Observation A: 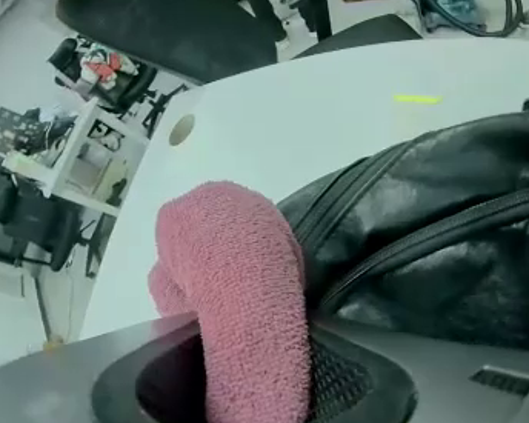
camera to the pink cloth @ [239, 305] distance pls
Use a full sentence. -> In camera coordinates, the pink cloth @ [239, 305] has a depth of 7.1cm.
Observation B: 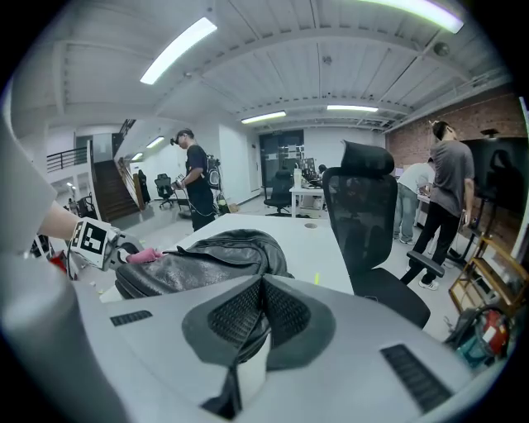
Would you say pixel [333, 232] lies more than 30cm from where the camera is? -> yes
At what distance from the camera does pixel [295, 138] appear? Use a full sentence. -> From the look of it, pixel [295, 138] is 402.2cm from the camera.
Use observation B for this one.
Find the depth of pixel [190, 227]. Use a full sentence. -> From the lens, pixel [190, 227] is about 252.2cm away.
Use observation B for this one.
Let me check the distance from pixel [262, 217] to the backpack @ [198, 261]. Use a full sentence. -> Pixel [262, 217] and the backpack @ [198, 261] are 48.3cm apart.
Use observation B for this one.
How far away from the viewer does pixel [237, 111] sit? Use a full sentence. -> Seen from the camera, pixel [237, 111] lies at a depth of 294.2cm.
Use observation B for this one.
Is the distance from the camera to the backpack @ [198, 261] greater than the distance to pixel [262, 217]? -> no
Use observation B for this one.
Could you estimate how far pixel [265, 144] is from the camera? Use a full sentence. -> In camera coordinates, pixel [265, 144] has a depth of 441.0cm.
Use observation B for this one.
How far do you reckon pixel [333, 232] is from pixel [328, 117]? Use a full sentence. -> Pixel [333, 232] and pixel [328, 117] sit about 411.9cm from each other.
